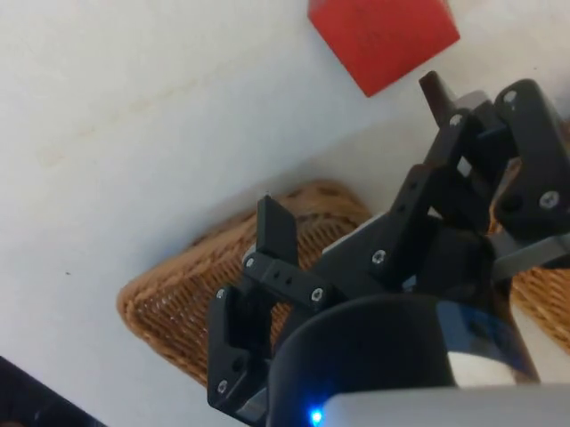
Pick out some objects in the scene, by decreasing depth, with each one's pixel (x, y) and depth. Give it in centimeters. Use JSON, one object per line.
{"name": "brown wicker basket", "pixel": [166, 307], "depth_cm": 39.7}
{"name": "red box", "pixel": [378, 42], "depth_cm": 23.7}

